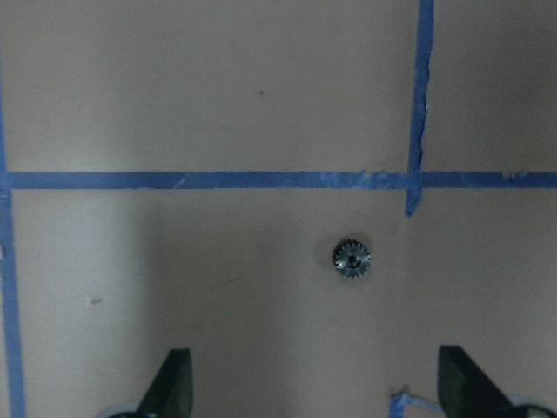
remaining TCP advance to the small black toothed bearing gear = 0.09 meters
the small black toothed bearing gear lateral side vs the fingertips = Right
